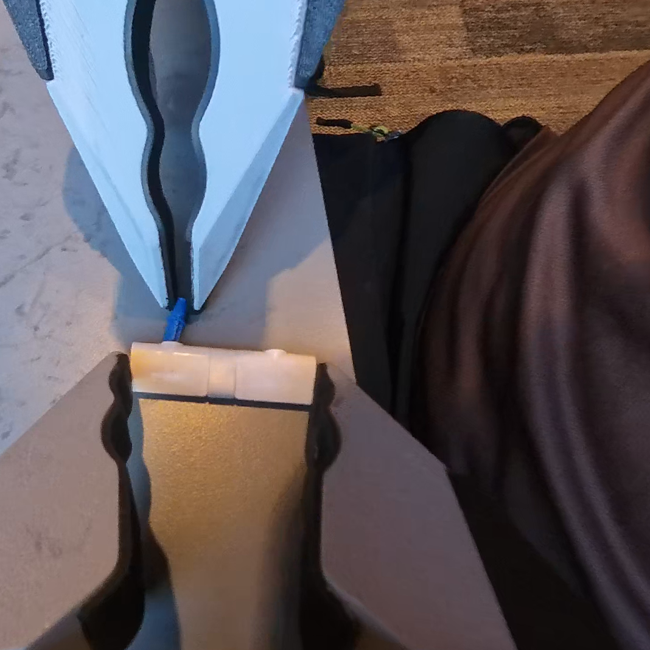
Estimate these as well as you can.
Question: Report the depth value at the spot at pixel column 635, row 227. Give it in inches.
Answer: 7.6

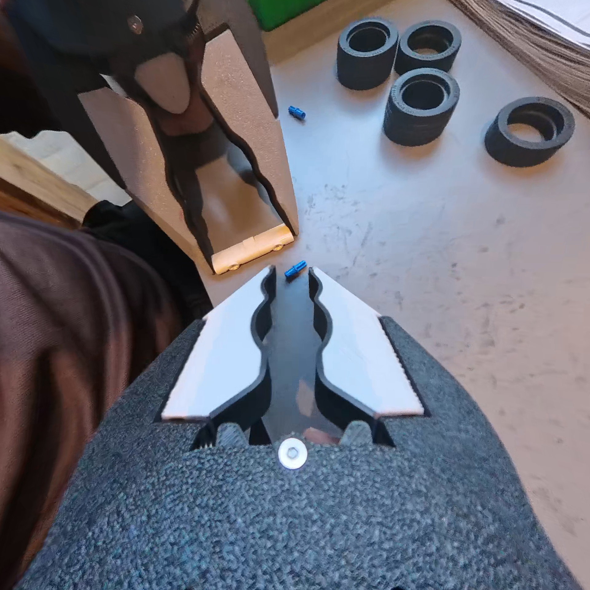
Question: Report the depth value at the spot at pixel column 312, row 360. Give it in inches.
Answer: 5.8

